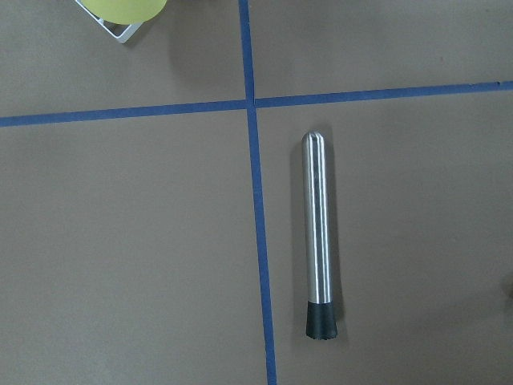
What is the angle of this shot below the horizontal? 89°
